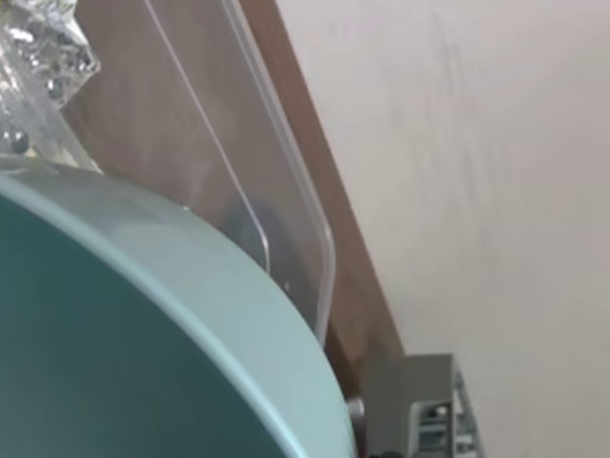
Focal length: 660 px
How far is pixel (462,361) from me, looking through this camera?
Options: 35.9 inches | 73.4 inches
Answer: 35.9 inches
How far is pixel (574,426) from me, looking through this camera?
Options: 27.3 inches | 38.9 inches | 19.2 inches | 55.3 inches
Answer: 38.9 inches
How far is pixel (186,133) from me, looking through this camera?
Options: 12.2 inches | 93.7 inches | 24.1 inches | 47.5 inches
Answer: 12.2 inches
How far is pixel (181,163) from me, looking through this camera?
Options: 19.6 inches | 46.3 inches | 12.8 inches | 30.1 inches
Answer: 12.8 inches
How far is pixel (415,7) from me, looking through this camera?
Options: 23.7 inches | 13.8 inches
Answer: 23.7 inches
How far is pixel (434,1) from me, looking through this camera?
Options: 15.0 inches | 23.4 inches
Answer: 23.4 inches
